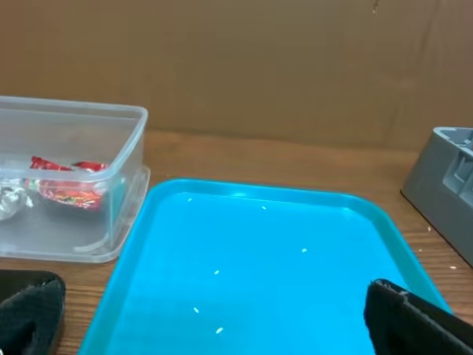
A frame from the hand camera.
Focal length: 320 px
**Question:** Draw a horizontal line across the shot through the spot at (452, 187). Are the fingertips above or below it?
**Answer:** below

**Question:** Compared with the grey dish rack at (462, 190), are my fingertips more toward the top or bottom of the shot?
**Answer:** bottom

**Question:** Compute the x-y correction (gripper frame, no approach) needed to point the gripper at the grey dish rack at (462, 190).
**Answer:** right 0.298 meters, down 0.109 meters

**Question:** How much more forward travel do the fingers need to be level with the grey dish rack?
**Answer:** 0.266 meters

